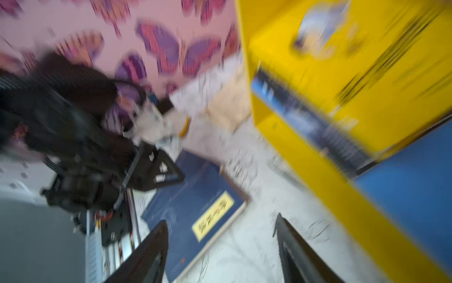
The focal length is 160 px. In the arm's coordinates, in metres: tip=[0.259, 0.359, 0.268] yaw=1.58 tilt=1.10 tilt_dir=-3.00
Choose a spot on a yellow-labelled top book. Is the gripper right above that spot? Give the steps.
Yellow-labelled top book: pixel (363, 55)
Spot straight below the gripper: (253, 248)
Error right in the image ≈ 0.152 m
Error up in the image ≈ 0.152 m
Image right, in the arm's axes = (cos(yaw), sin(yaw)) = (cos(1.58), sin(1.58)) = (-0.009, 1.000)
Image up, in the arm's axes = (-sin(yaw), cos(yaw)) = (-1.000, -0.009)
Move = error right × image right + error up × image up = 0.152 × (-0.009, 1.000) + 0.152 × (-1.000, -0.009) = (-0.153, 0.151) m
Goal = tip + move = (0.259, 0.359) + (-0.153, 0.151) = (0.106, 0.510) m
Distance to move = √((-0.153)² + 0.151²) = 0.215 m
Lined up (within 0.02 m)? 0.215 ≥ 0.02, so no
